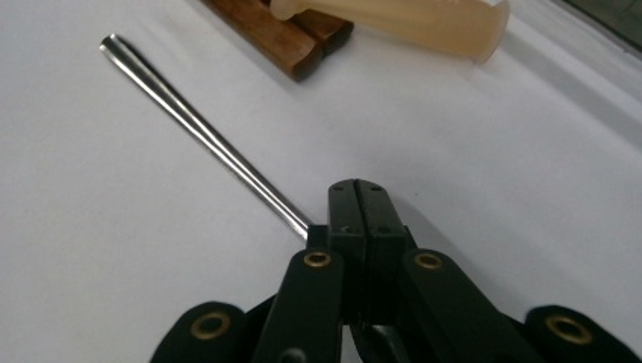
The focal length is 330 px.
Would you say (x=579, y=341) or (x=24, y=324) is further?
(x=24, y=324)

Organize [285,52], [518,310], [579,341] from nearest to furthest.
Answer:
[579,341], [518,310], [285,52]

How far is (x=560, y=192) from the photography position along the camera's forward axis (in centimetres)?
10.9

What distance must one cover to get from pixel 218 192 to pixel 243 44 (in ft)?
0.201

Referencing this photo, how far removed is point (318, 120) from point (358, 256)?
63 mm

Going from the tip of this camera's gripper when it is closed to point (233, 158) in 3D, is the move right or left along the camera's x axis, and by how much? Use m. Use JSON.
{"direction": "left", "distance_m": 0.040}

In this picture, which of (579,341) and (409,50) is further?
(409,50)

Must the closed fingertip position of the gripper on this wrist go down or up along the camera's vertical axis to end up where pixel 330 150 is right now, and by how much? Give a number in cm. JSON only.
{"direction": "up", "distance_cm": 1.8}

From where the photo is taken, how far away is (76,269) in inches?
4.36

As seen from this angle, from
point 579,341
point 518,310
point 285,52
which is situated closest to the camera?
point 579,341

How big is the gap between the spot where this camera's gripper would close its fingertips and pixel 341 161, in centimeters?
1.4

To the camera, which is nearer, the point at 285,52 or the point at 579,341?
the point at 579,341

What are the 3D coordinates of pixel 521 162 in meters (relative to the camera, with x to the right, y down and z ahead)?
(0.069, -0.007, 0.112)

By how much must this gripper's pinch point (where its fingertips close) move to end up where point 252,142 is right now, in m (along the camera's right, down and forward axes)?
(-0.034, -0.021, 0.007)

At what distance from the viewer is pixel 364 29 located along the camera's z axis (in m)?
0.130

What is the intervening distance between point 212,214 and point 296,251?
32 millimetres

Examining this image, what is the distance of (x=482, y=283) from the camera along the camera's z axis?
0.101 m

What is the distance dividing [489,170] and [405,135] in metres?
0.031

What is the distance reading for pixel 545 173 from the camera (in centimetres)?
11.1

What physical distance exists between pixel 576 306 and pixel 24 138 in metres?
0.200

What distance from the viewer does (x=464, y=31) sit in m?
0.111

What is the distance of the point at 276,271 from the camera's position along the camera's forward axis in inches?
4.17

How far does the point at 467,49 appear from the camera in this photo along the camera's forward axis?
0.115 m

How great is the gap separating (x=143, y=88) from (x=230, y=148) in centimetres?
4.6

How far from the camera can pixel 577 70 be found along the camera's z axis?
119 millimetres

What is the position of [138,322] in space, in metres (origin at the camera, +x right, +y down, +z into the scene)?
(-0.058, 0.045, 0.104)

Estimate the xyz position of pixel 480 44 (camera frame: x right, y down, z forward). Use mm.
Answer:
(55, -47, 113)
